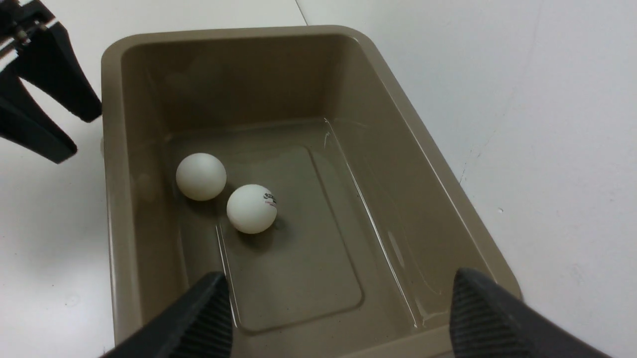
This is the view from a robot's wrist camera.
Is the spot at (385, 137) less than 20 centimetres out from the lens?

nope

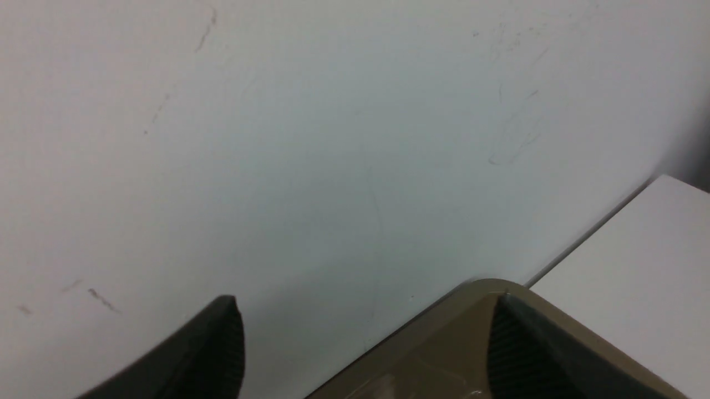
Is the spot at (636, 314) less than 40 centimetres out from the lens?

nope

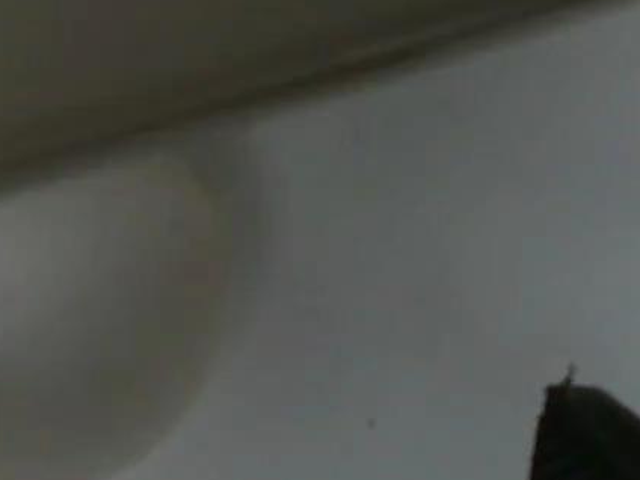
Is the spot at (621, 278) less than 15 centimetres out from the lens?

nope

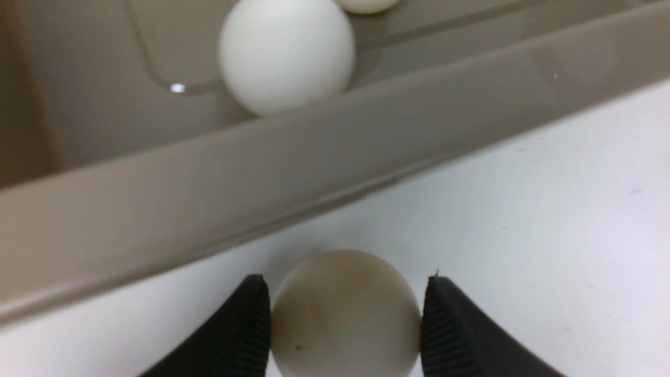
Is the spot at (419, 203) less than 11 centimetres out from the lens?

nope

